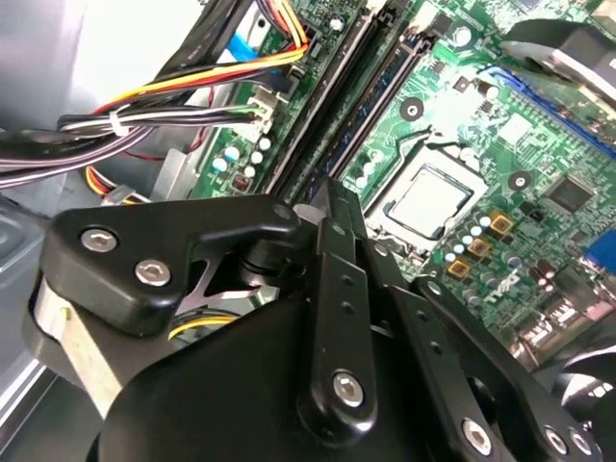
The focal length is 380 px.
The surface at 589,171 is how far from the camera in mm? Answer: 206 millimetres
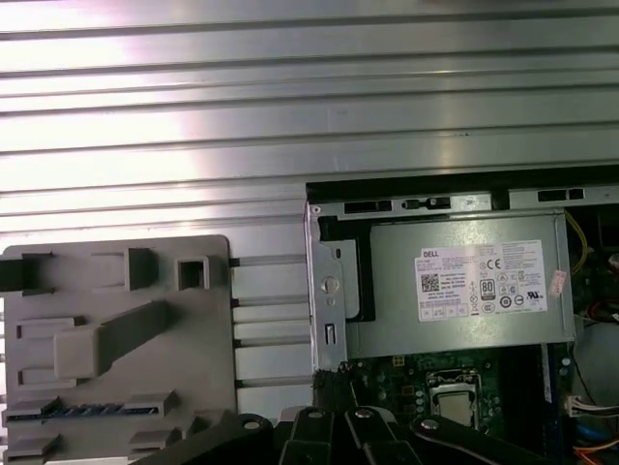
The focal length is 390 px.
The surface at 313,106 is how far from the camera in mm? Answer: 384 millimetres
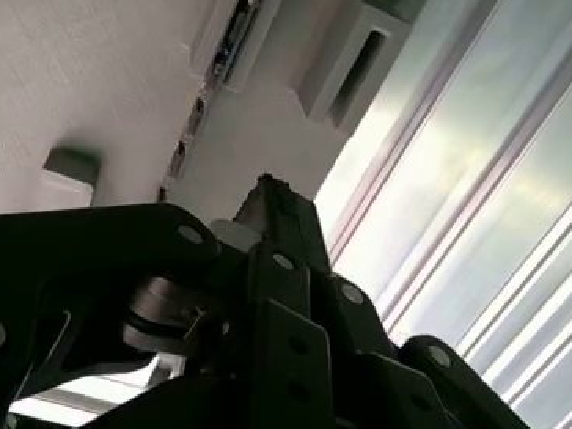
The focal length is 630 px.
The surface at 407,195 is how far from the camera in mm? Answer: 234 millimetres
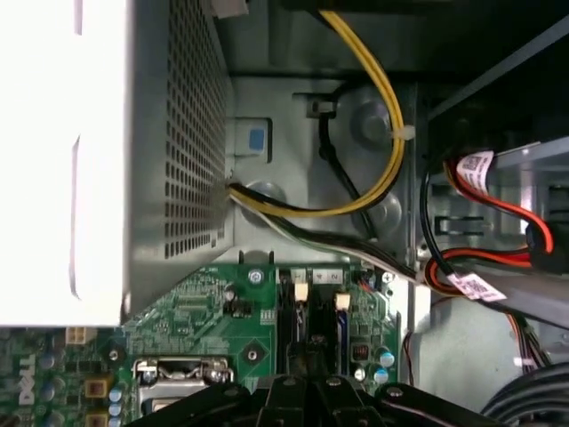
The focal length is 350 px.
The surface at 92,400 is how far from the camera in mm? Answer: 188 millimetres
